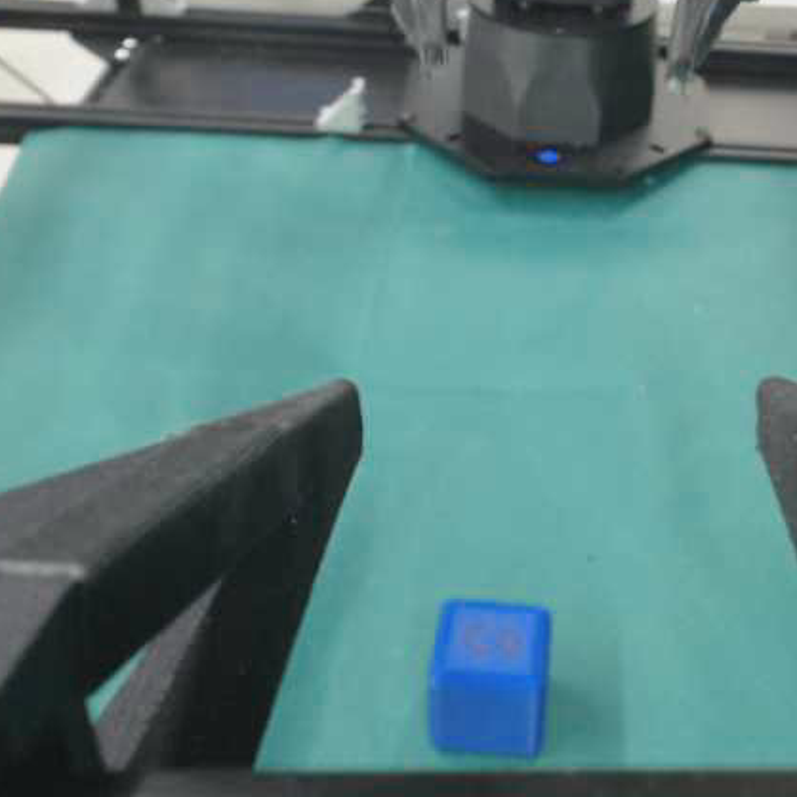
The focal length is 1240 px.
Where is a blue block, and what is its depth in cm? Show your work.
Position in the image: (492, 645)
Edges: (482, 752), (494, 604)
Apparent size = √((494 - 482)² + (752 - 604)²) = 148 px
Real size ≈ 5.3 cm
Depth = focal length × real size / apparent size = 1240 × 5.3 / 148 = 44.4 cm
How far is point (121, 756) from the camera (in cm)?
11.5
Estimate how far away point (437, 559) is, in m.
0.501
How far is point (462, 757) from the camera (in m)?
0.431
